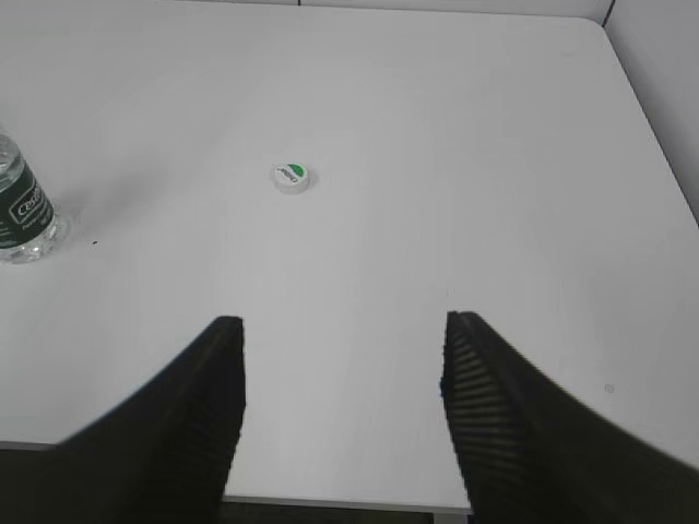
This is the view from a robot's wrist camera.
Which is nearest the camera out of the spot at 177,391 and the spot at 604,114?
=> The spot at 177,391
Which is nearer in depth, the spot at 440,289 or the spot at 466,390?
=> The spot at 466,390
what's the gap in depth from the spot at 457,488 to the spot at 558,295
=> 8.9 cm
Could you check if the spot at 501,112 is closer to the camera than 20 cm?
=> No
